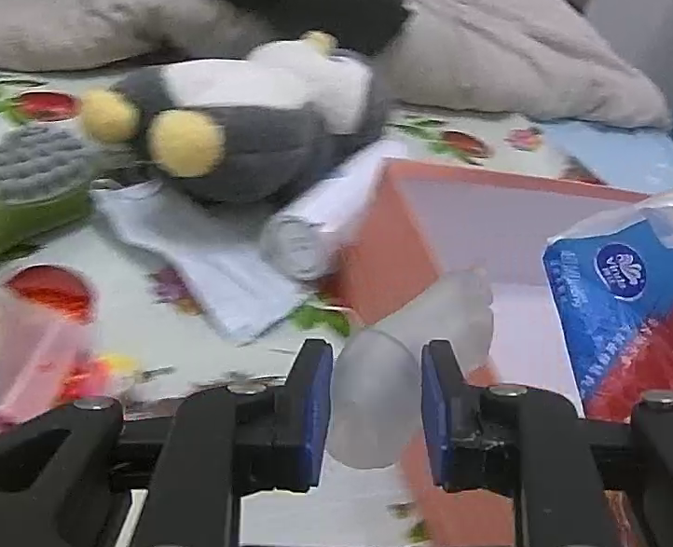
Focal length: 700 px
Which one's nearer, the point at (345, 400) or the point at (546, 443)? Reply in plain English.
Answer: Of the point at (345, 400) and the point at (546, 443), the camera is closer to the point at (546, 443).
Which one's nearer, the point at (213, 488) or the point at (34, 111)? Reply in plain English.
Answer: Of the point at (213, 488) and the point at (34, 111), the camera is closer to the point at (213, 488).
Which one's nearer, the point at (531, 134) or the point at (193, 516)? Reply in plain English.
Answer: Of the point at (531, 134) and the point at (193, 516), the camera is closer to the point at (193, 516).
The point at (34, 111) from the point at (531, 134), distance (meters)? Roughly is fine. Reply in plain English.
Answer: From the point at (34, 111) to the point at (531, 134) it is 0.63 m.
